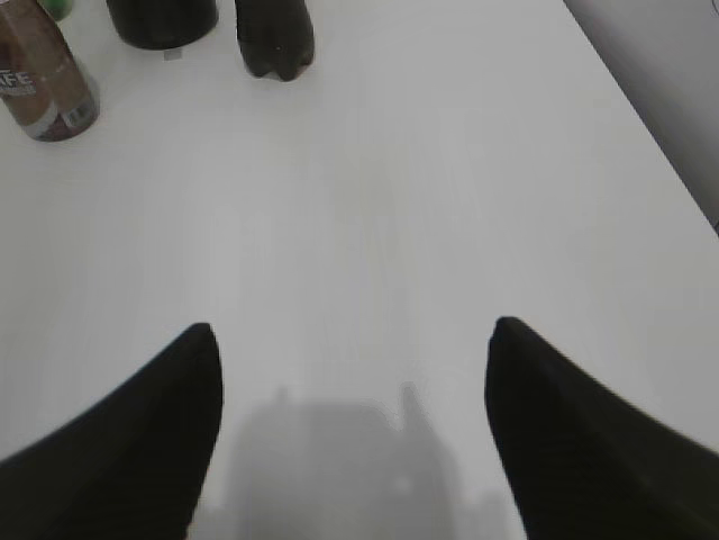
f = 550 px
Which is farther away in this picture, the spot at (170, 124) or the coffee at pixel (44, 73)?
Answer: The spot at (170, 124)
Tell me how much more distant the spot at (215, 115) is than the spot at (642, 484). A rough figure will do.
Answer: Approximately 0.34 m
Work out whether the spot at (584, 338) or the spot at (243, 209) is the more distant one.
Answer: The spot at (243, 209)
how far is it the spot at (243, 209) to the coffee at pixel (44, 73)
A rough figure will do.
Answer: Approximately 0.15 m
Along the viewing direction, how far away is the spot at (681, 307)? A rough figure will do.
Answer: Approximately 0.30 m
